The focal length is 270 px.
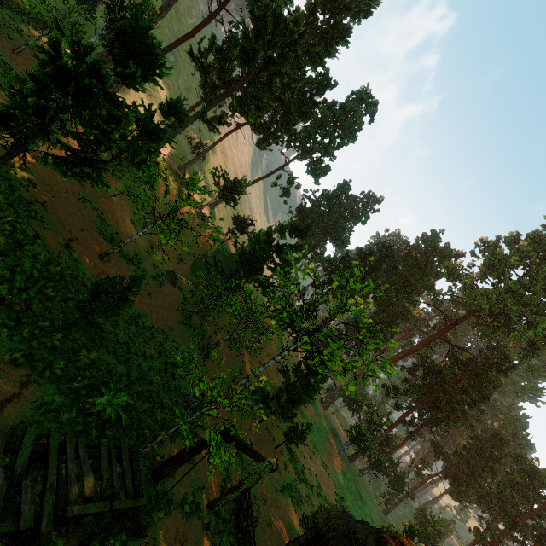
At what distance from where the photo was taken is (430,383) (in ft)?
152

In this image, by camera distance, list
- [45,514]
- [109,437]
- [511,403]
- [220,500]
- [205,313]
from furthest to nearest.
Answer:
[511,403] > [205,313] > [220,500] > [109,437] > [45,514]

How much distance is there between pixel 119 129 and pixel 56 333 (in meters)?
8.07

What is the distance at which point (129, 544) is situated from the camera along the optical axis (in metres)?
8.33

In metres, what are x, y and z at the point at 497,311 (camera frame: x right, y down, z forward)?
(33.92, 5.86, 41.19)

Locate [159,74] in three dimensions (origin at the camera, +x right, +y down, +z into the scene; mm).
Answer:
(-4147, -7277, 10016)

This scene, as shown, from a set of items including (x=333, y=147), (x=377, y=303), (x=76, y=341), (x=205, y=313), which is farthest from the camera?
(x=377, y=303)

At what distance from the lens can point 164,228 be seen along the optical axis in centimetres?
1349

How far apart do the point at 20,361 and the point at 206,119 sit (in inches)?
1116

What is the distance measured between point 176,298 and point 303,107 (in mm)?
30029

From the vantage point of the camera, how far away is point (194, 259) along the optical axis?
103 ft

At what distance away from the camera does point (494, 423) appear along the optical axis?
5991 cm

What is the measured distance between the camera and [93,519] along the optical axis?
24.9 ft

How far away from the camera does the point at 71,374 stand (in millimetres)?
9578

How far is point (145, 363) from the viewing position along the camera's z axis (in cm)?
1421

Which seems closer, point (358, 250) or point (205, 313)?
point (205, 313)

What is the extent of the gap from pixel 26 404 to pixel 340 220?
173 ft

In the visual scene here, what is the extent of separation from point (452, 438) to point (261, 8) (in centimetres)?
8683

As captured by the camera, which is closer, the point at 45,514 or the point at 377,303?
the point at 45,514

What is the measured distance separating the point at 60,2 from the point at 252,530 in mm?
48924

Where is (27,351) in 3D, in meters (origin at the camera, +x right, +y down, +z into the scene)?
(-7.76, 2.47, 8.64)

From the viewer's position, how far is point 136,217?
2394cm

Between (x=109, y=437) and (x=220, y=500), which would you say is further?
(x=220, y=500)
